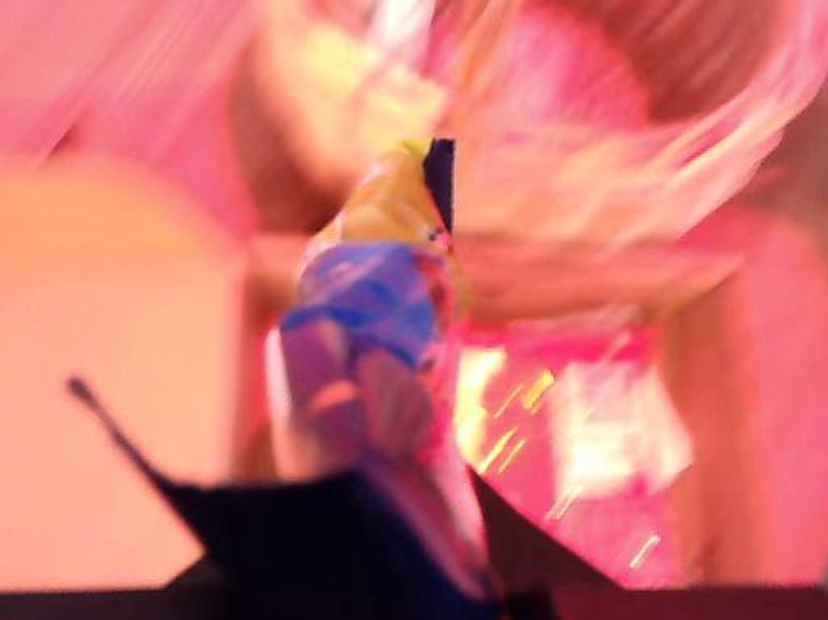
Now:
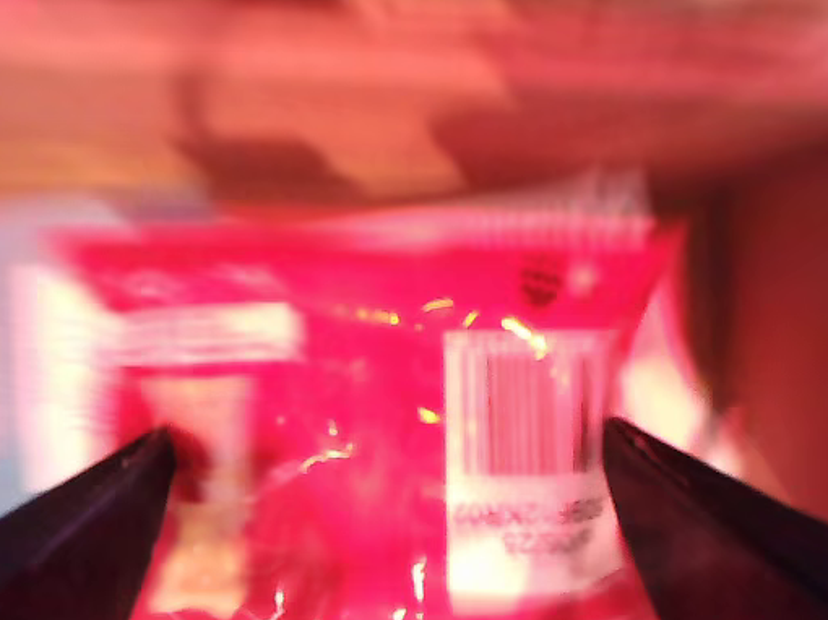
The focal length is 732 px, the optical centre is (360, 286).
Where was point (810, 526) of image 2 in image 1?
on the gripper
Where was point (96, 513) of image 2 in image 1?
on the gripper
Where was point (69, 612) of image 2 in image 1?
on the gripper
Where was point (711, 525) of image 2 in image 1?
on the gripper
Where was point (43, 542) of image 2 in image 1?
on the gripper
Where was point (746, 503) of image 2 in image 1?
on the gripper
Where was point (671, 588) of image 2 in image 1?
on the gripper
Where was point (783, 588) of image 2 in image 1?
on the gripper
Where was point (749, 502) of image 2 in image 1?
on the gripper
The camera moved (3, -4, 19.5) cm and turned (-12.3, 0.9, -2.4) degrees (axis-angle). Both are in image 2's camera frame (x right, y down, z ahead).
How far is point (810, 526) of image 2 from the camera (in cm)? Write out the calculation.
Match in image 1: it moves with the camera, so can't triangulate
Depth ≈ 9.1 cm
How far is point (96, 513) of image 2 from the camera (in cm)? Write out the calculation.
Match in image 1: it moves with the camera, so can't triangulate
Depth ≈ 10.3 cm
